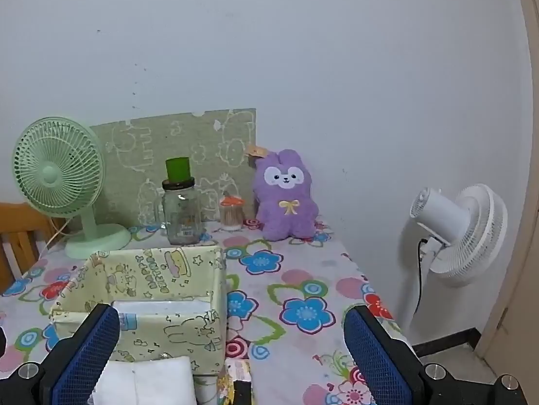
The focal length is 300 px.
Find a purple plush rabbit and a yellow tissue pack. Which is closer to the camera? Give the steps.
Purple plush rabbit: at (285, 196), depth ≈ 64.2 cm
Yellow tissue pack: at (238, 398), depth ≈ 23.6 cm
Depths: 23.6 < 64.2
Answer: yellow tissue pack
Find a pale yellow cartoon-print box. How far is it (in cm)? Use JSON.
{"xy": [180, 330], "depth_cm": 28.5}
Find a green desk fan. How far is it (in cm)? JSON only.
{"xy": [61, 184], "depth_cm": 51.9}
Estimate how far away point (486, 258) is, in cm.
51.0
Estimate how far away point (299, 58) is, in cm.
64.4
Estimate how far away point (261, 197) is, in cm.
66.9
